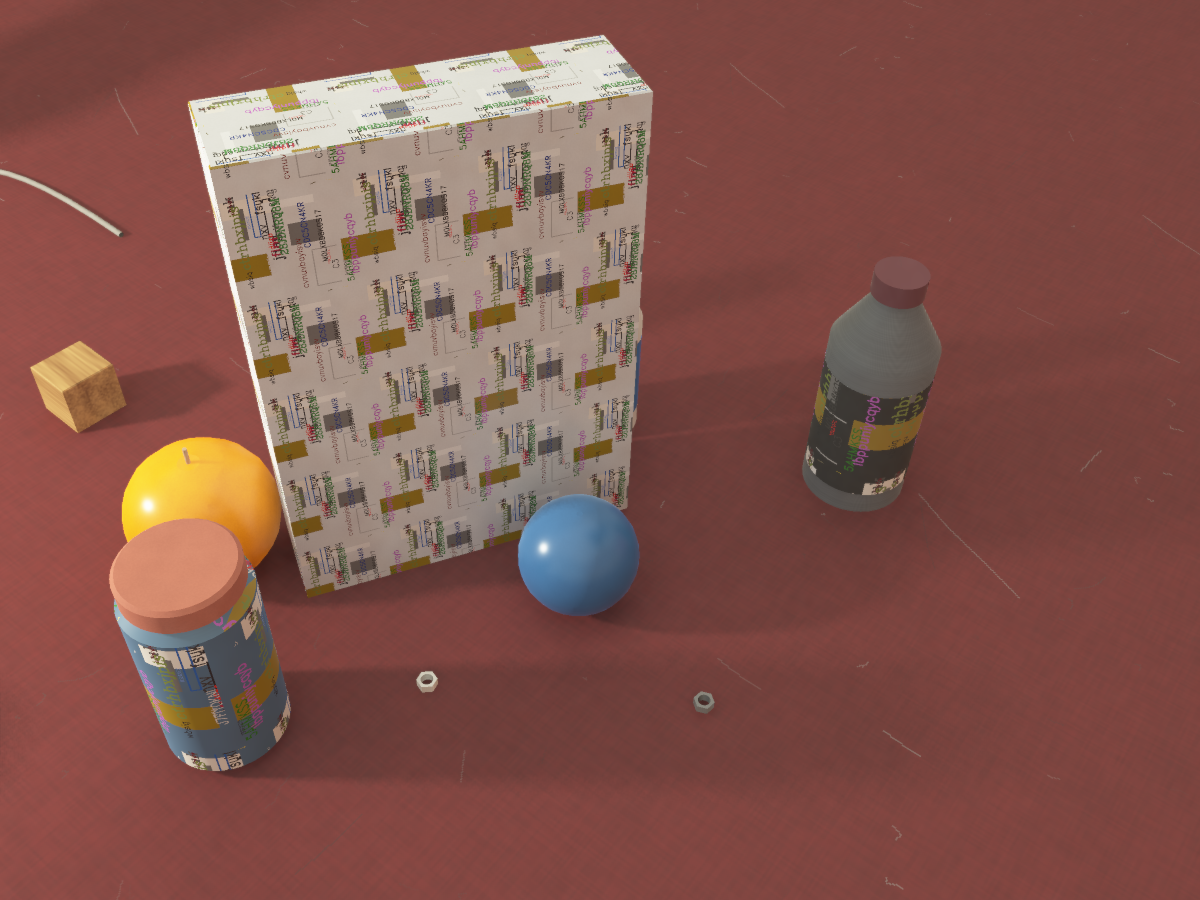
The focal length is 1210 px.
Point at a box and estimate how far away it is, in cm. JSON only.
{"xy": [436, 294], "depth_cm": 56.9}
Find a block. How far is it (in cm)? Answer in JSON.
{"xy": [78, 386], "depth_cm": 74.9}
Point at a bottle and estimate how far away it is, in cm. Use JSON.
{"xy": [873, 391], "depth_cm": 67.0}
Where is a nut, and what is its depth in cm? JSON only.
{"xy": [706, 698], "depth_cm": 63.5}
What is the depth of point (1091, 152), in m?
1.047
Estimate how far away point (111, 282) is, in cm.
88.0
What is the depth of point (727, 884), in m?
0.565
